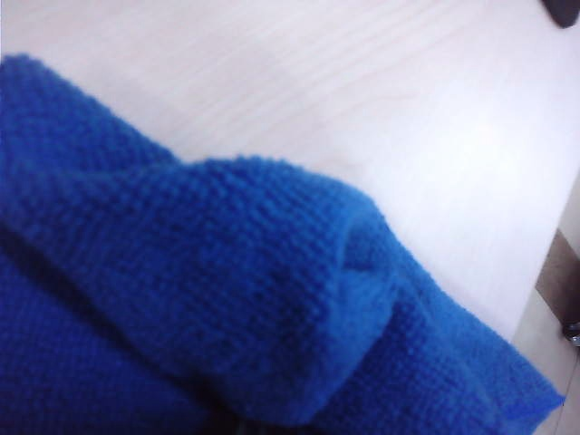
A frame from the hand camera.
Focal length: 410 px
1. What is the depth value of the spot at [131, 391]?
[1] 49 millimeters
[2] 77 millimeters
2
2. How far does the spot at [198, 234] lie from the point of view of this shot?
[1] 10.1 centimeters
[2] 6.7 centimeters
2
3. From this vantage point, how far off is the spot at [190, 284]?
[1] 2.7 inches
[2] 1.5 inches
1
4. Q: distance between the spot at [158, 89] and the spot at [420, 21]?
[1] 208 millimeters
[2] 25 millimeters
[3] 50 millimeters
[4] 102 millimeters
4
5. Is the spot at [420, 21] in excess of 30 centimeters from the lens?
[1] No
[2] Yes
1
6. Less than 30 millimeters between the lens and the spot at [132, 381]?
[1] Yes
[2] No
2
